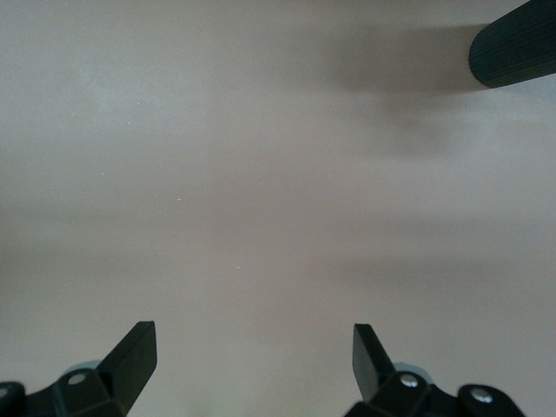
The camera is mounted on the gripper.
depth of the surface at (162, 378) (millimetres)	623
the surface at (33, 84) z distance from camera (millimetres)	524
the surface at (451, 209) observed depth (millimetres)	565
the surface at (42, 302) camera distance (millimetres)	594
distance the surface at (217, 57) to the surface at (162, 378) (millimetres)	574
